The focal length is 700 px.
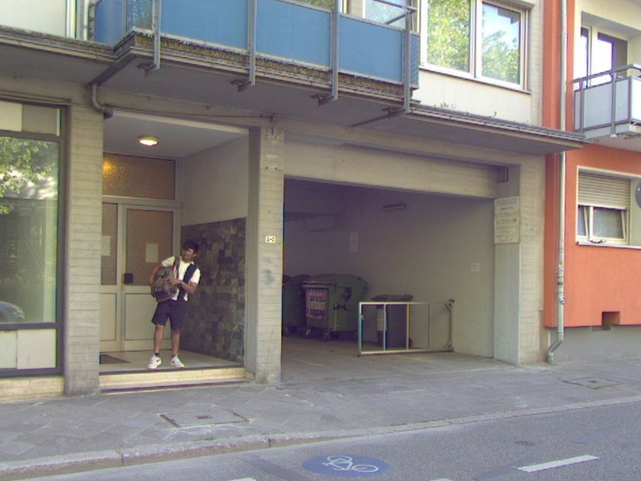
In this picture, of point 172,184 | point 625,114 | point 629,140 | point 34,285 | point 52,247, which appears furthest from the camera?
point 629,140

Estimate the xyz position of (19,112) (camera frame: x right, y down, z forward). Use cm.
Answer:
(-344, -140, 772)

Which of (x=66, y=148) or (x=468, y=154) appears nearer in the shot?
(x=66, y=148)

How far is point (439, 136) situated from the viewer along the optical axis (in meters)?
11.4

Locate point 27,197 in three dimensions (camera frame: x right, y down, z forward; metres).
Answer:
(-3.93, -0.56, 9.01)

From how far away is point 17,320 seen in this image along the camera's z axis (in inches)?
372

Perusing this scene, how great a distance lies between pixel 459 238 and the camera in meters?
13.8

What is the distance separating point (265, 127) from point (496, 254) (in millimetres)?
5360

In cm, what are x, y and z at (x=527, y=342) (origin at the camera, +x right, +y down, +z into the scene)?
(362, 173, 1260)

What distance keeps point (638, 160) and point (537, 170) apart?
110 inches

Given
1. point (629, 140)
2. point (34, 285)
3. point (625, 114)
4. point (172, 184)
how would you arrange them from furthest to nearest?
point (629, 140) → point (625, 114) → point (172, 184) → point (34, 285)

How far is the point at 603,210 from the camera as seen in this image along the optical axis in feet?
48.8

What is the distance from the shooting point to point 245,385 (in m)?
8.85

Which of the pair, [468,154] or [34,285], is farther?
[468,154]

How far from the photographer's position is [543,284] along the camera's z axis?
12726 millimetres

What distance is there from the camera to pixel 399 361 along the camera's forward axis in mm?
11304

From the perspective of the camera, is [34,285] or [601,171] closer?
[34,285]

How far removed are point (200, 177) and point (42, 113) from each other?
324cm

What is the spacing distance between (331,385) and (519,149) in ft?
18.8

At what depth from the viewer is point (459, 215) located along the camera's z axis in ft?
45.2

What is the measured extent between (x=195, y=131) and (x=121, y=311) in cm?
307

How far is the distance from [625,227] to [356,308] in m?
5.62

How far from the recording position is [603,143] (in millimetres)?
13684
